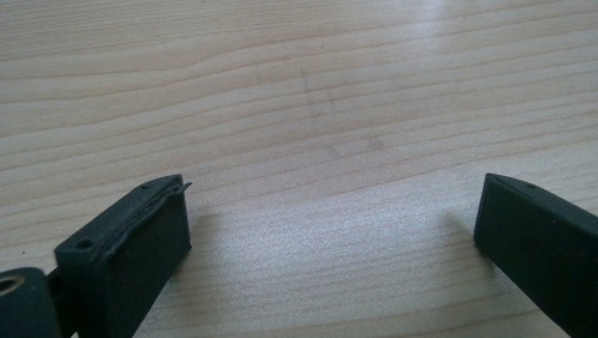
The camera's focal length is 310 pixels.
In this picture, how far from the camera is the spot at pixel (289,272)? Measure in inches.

4.0

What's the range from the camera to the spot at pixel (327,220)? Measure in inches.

4.3

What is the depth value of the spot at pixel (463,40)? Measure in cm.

14.3

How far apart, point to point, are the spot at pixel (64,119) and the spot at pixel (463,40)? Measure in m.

0.181

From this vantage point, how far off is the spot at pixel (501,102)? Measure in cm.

12.9

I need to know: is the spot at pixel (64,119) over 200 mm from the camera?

no

